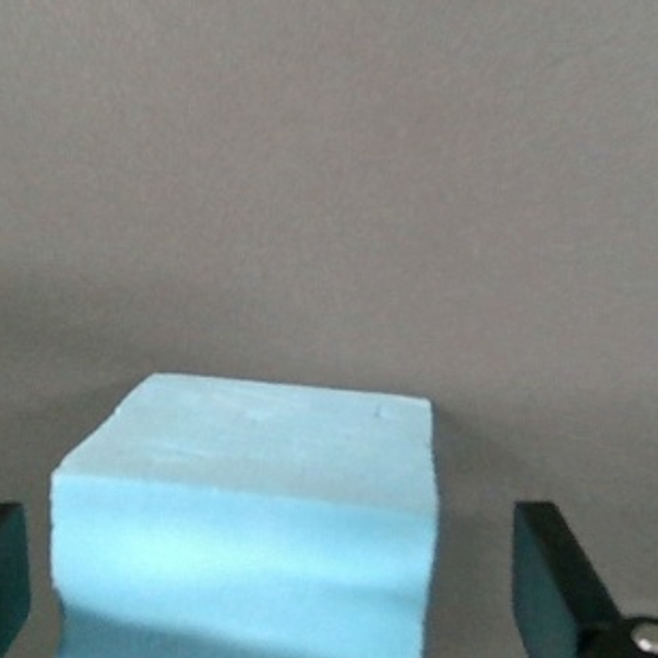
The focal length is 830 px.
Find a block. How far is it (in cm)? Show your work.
Location: (243, 545)
Edge pixels: (52, 560), (429, 570)
Apparent size = sqrt((429 - 52)^2 + (570 - 560)^2) = 377 px
Real size: about 5.9 cm
Depth = focal length * real size / apparent size = 830 * 5.9 / 377 = 13.0 cm
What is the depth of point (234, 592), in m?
0.13
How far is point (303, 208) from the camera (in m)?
0.18
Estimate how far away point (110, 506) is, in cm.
12.8
